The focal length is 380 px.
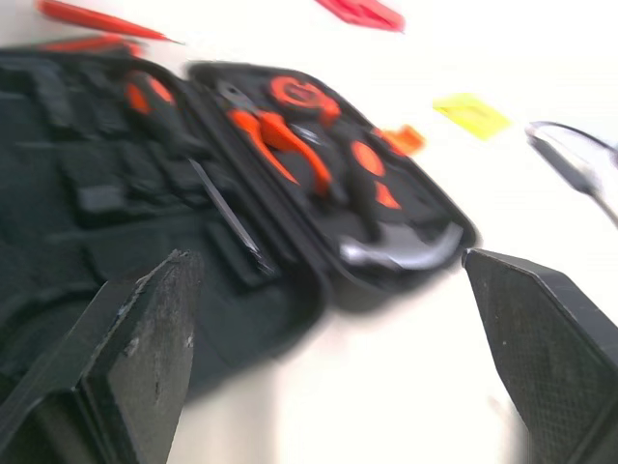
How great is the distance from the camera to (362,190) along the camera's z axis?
0.265 m

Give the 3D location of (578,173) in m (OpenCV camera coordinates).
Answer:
(0.376, -0.073, 0.521)

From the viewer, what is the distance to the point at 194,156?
0.236m

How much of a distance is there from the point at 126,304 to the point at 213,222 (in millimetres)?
145

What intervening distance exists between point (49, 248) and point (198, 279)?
11.0 centimetres

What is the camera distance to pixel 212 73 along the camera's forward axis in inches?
12.76

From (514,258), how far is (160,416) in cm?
8.1

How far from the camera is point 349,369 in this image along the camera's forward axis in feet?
0.633

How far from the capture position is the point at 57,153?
212 mm

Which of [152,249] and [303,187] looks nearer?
[152,249]

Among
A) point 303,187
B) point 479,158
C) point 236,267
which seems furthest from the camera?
point 479,158

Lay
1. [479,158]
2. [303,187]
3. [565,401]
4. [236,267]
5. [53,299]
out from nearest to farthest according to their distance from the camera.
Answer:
[565,401] < [53,299] < [236,267] < [303,187] < [479,158]

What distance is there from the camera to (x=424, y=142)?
0.352 metres

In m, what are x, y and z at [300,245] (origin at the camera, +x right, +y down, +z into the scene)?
(-0.004, 0.010, 0.204)

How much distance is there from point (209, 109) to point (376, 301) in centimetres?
17.7

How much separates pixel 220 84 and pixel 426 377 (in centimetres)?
26.8

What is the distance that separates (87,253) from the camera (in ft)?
0.555

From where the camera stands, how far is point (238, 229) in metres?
0.209

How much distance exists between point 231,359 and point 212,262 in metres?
0.055

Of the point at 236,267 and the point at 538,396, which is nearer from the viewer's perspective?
the point at 538,396

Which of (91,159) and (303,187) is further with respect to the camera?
(303,187)

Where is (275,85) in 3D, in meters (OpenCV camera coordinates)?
(-0.028, -0.124, 0.337)

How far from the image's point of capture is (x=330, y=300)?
0.587 ft
